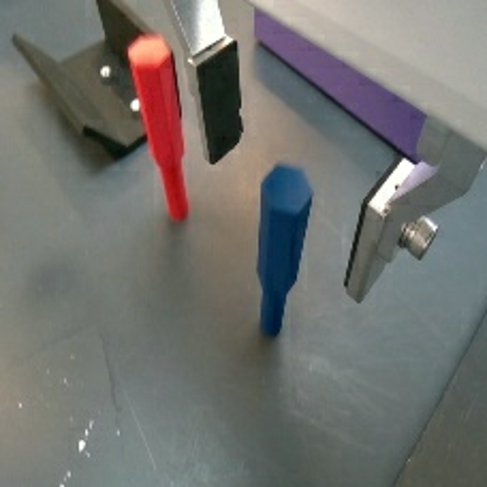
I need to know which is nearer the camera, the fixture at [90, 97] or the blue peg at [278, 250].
The blue peg sits closer.
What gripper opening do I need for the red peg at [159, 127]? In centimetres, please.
Roughly 2 cm.
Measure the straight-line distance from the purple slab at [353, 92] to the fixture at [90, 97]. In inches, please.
About 10 in.
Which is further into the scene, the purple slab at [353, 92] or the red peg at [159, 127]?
The purple slab.
